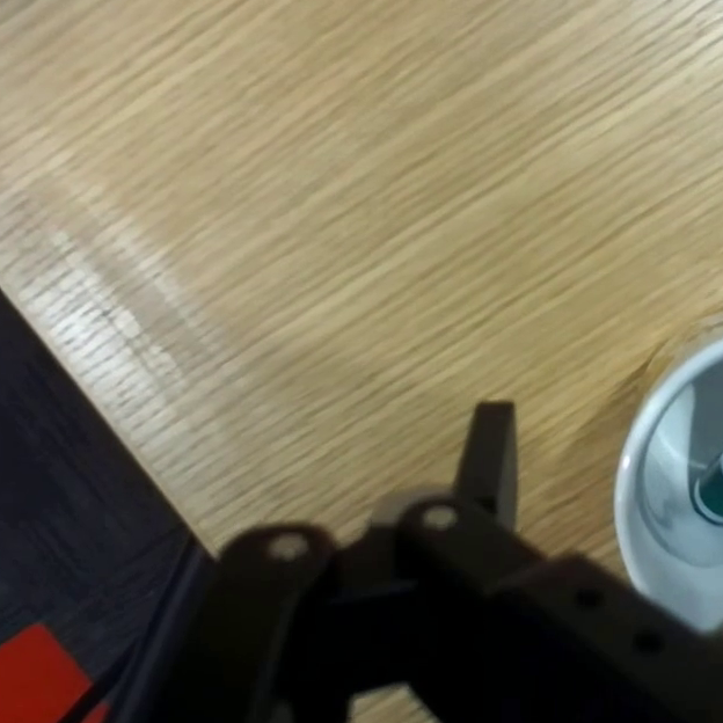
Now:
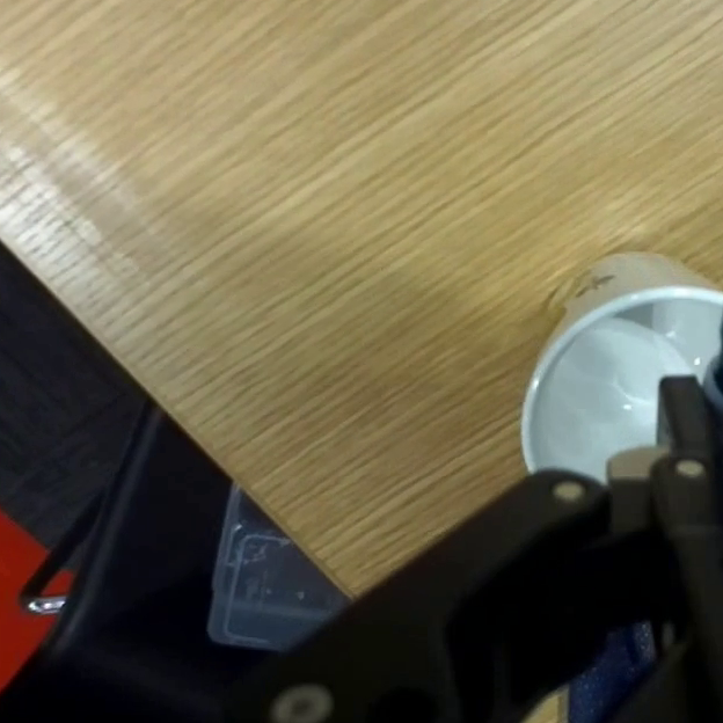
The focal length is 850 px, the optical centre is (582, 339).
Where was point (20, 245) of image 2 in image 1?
[54, 336]
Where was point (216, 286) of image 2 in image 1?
[256, 386]
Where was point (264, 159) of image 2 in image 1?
[318, 247]
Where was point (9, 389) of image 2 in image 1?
[78, 512]
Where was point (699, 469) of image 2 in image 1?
on the gripper
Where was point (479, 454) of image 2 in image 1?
hidden
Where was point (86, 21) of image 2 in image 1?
[145, 100]
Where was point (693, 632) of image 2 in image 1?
on the gripper
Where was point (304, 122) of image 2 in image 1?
[363, 207]
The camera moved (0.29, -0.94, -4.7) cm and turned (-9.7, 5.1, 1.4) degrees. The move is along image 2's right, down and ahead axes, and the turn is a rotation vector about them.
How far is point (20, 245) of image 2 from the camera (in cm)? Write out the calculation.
In image 1: (54, 336)
Lens distortion: small
Without the rotation = (54, 336) rotated by (9.7, -5.1, -1.4) degrees = (-68, 201)
Disparity in x = -68 - 20 = -88 px
Pixels from centre = -68 - 582 = -650 px
Depth = (focal length × move right - pixels from centre × move ahead) / disparity = (850 × 0.29 - (-650) × (-4.7)) / (-88) = (246.5 - 3055) / (-88) = -2808.5 / (-88) = 31.9 cm
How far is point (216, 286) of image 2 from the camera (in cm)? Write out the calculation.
In image 1: (256, 386)
Lens distortion: small
Without the rotation = (256, 386) rotated by (9.7, -5.1, -1.4) degrees = (164, 250)
Disparity in x = 164 - 216 = -52 px
Pixels from centre = 164 - 582 = -418 px
Depth = (focal length × move right - pixels from centre × move ahead) / disparity = (850 × 0.29 - (-418) × (-4.7)) / (-52) = (246.5 - 1964.6) / (-52) = -1718.1 / (-52) = 33.0 cm
